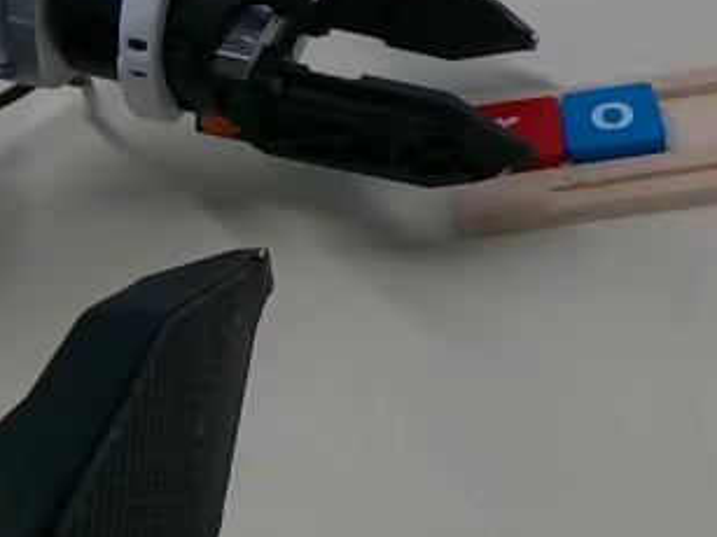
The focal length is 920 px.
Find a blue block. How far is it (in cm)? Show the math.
Pixel: (613, 122)
Edge pixels: (566, 129), (661, 116)
Size in pixels = √((661 − 566)² + (129 − 116)²) = 96 px
True size ≈ 3.0 cm
Depth = focal length × true size ÷ size in pixels = 920 × 3.0 ÷ 96 = 28.8 cm
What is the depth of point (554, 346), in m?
0.239
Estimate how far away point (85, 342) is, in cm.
7.2
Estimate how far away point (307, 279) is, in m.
0.269
